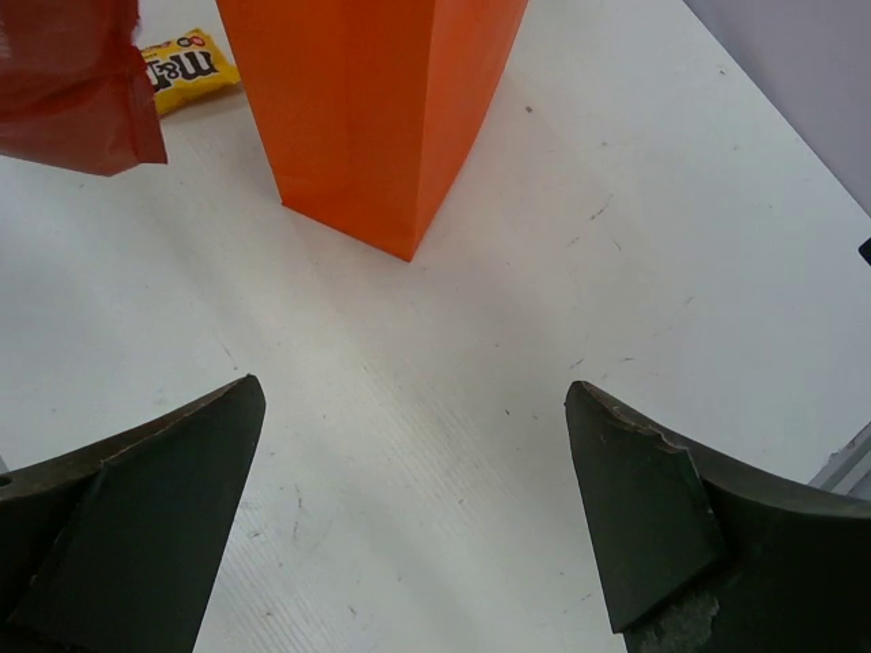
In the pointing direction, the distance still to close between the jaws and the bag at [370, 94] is 0.169m.
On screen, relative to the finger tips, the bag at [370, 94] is higher.
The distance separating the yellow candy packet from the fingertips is 0.391m.
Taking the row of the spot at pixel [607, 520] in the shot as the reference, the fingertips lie above it.
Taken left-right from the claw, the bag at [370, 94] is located 0.026m to the left.
